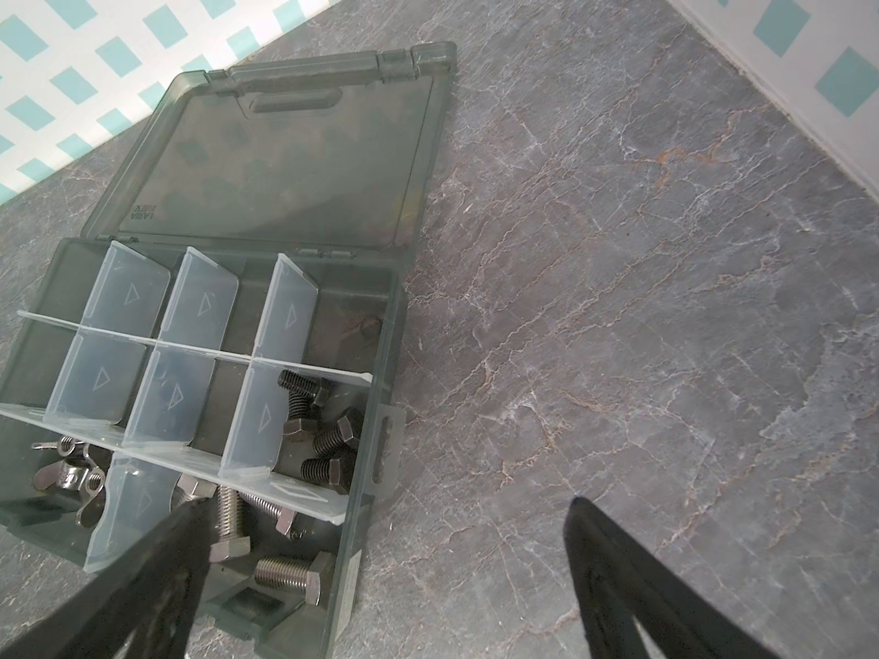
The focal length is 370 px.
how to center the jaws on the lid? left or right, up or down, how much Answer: Left by 8.8 centimeters; up by 5.7 centimeters
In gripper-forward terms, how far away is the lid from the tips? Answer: 29.6 centimeters
